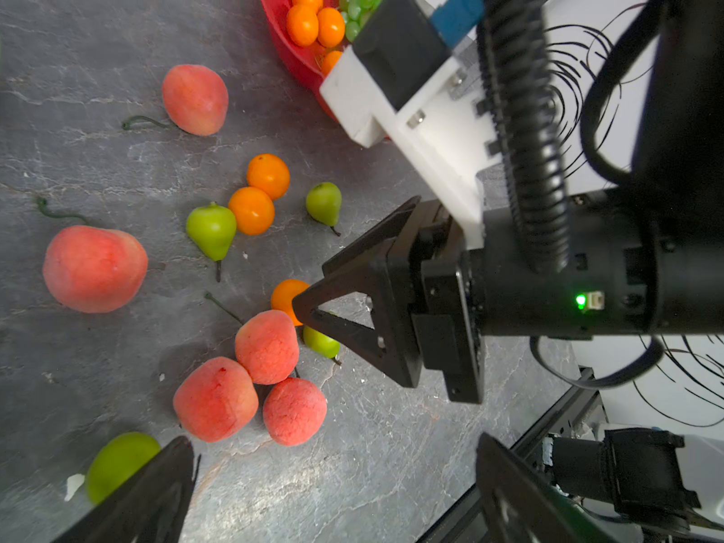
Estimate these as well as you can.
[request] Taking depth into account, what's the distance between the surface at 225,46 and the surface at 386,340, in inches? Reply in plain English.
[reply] From the surface at 225,46 to the surface at 386,340 it is 10.8 inches.
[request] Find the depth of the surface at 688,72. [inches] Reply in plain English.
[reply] Judging by eye, the surface at 688,72 is 3.1 inches from the camera.
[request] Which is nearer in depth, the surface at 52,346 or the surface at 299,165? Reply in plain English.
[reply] Comparing the surface at 52,346 and the surface at 299,165, the smaller distance from the camera belongs to the surface at 52,346.
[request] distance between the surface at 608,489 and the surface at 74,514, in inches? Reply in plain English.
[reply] Measured point to point, the surface at 608,489 and the surface at 74,514 are 19.3 inches apart.
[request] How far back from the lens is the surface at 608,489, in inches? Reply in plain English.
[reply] The surface at 608,489 sits 14.4 inches from the camera.
